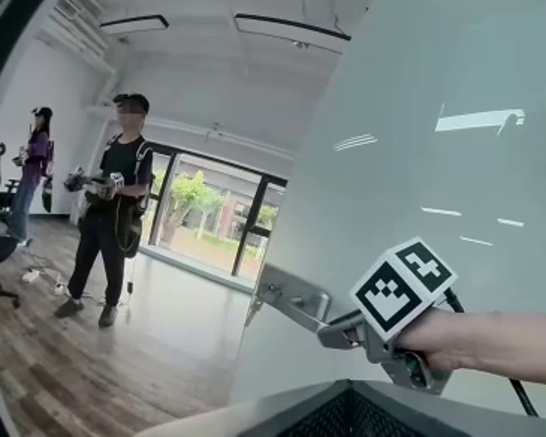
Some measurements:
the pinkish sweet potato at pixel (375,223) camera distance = not in this picture
